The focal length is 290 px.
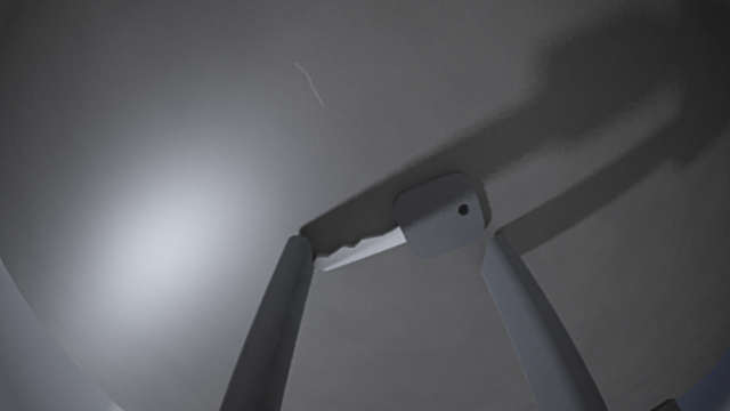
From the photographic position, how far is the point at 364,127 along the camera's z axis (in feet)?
0.264

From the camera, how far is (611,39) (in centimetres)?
6.2

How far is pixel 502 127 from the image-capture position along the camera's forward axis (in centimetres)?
7.9

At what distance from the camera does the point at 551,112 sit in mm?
75

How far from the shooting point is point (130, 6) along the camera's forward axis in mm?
61

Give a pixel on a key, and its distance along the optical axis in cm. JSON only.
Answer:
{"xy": [422, 222], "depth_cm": 9.0}

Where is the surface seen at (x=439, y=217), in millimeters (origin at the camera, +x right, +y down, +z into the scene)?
(23, 4, 89)

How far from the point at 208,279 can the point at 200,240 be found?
0.020m

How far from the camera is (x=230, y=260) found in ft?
0.337

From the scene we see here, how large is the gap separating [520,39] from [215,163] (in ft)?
0.337

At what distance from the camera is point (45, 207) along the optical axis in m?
0.098

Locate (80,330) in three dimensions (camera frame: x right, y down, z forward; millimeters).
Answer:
(-252, 111, 151)

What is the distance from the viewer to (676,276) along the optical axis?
0.348 feet
